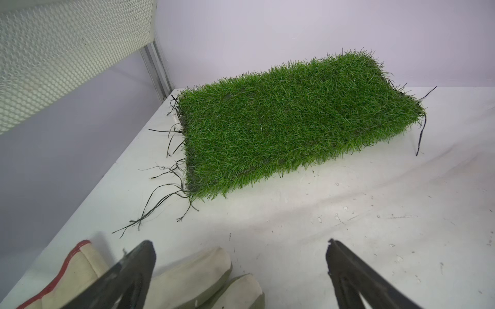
Along whichever side is longest, how long is the green grass mat near column 281, row 125?
Answer:
Along its longest axis, the green grass mat near column 281, row 125 measures 334 millimetres.
What distance is there between the beige glove near column 187, row 276 and the green grass mat near column 281, row 125?
Answer:
The distance separating the beige glove near column 187, row 276 and the green grass mat near column 281, row 125 is roughly 196 millimetres.
Guess how far the beige glove near column 187, row 276 is from the lens.
Answer:
In this image, the depth of the beige glove near column 187, row 276 is roughly 139 millimetres.
